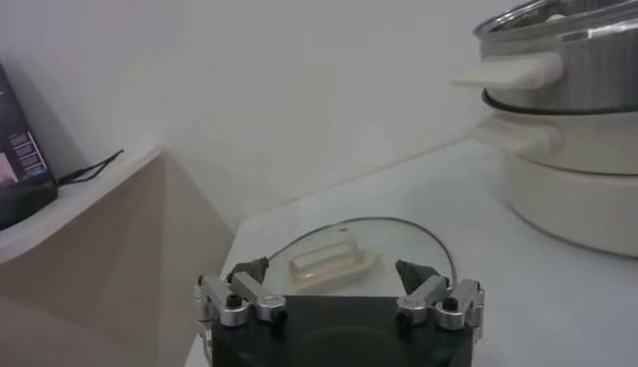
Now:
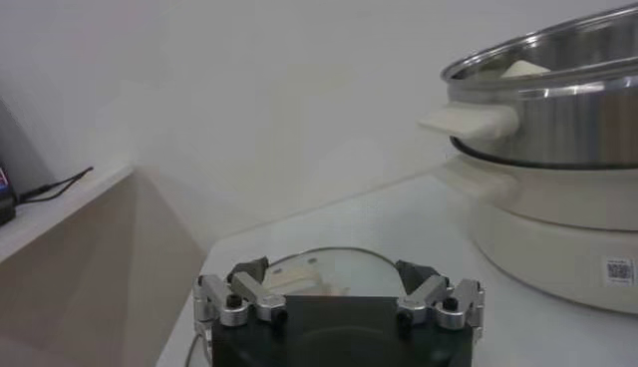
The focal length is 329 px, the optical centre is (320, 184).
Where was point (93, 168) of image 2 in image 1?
[123, 150]
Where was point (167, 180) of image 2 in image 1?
[195, 160]
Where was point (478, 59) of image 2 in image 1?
[510, 16]
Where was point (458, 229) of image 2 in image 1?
[489, 194]
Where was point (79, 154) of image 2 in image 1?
[109, 137]
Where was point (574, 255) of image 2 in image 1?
[621, 205]
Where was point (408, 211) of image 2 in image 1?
[436, 180]
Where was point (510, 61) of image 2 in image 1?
[545, 16]
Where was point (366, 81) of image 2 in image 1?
[389, 51]
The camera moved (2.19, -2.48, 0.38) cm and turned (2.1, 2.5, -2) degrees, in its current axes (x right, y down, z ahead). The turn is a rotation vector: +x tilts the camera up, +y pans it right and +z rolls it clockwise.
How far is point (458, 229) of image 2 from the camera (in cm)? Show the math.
In image 1: (489, 194)
Lens distortion: small
With the camera's turn undone = (489, 194) rotated by (-2.1, -2.5, 2) degrees = (471, 211)
Shift in y = 211 - 229 = -18 px
Pixels from centre = 211 - 184 = 27 px
Depth = (focal length × move down - pixels from centre × move ahead) / shift = (329 × (-2.48) - 27 × 0.38) / (-18) = (-815.92 - 10.26) / (-18) = -826.18 / (-18) = 45.9 cm
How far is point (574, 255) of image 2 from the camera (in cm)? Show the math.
In image 1: (621, 205)
Lens distortion: small
With the camera's turn undone = (621, 205) rotated by (-2.1, -2.5, 2) degrees = (596, 226)
Shift in y = 226 - 255 = -29 px
Pixels from centre = 226 - 184 = 42 px
Depth = (focal length × move down - pixels from centre × move ahead) / shift = (329 × (-2.48) - 42 × 0.38) / (-29) = (-815.92 - 15.96) / (-29) = -831.88 / (-29) = 28.7 cm
